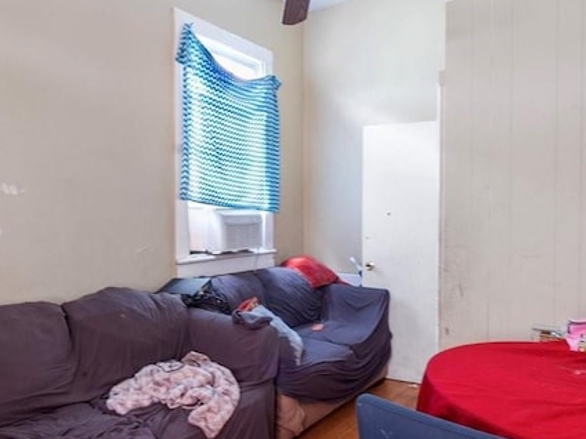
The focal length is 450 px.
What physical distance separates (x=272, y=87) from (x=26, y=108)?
1998 mm

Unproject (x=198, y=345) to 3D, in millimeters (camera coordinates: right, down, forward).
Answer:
(-521, 691, 2410)

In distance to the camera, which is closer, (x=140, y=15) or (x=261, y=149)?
(x=140, y=15)

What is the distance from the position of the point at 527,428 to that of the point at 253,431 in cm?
127

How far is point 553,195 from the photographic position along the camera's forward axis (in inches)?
86.2

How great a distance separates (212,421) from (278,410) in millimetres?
634

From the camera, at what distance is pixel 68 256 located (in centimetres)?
229

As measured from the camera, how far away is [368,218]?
3.68 metres

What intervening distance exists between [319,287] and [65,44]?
244 centimetres

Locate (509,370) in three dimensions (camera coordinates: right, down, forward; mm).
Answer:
(704, 499, 1532)

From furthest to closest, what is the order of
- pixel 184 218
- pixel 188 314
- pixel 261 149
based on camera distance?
pixel 261 149
pixel 184 218
pixel 188 314

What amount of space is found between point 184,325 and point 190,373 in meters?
0.38

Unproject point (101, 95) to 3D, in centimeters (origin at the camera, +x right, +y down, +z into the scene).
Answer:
(-108, -70, 248)

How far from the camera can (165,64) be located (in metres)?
2.87

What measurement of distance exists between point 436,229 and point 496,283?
3.59ft

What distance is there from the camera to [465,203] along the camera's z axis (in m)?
2.41

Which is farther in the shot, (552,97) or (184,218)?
(184,218)

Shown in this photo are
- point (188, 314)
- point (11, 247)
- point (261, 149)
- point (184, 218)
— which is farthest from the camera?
point (261, 149)

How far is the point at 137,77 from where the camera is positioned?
8.85 ft

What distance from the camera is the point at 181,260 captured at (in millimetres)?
2944

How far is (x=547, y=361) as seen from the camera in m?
1.65

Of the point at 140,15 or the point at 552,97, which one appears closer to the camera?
the point at 552,97

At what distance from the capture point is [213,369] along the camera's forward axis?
219 cm
